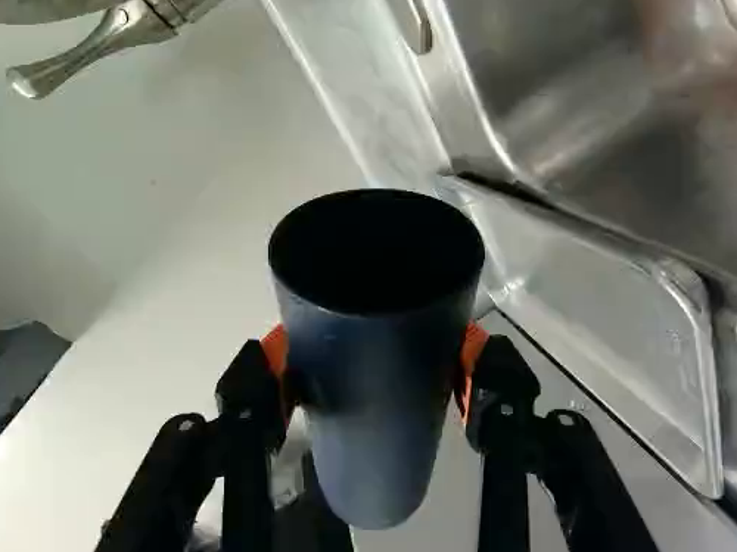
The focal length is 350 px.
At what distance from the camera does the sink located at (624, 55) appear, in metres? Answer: It's roughly 0.257 metres from the lens.
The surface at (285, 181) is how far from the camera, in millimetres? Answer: That's 426 millimetres.
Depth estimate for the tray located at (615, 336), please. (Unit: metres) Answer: Somewhere near 0.307 metres.
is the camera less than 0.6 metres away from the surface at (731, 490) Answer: yes
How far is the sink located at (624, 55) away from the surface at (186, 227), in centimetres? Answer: About 46.0 centimetres.
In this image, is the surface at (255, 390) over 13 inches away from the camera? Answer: no
